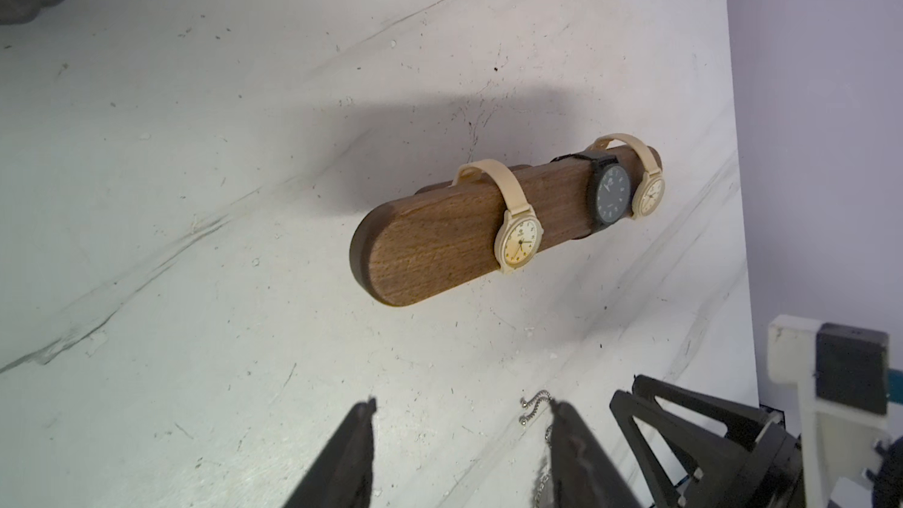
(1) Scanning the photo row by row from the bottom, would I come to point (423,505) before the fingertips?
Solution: Yes
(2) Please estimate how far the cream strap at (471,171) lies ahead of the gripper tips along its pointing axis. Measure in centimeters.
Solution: Roughly 17 cm
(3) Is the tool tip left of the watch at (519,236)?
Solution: Yes
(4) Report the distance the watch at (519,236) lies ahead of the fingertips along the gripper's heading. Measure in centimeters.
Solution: Roughly 14 cm
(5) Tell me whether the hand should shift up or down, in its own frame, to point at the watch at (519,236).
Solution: Down
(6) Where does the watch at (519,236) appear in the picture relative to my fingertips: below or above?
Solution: Above
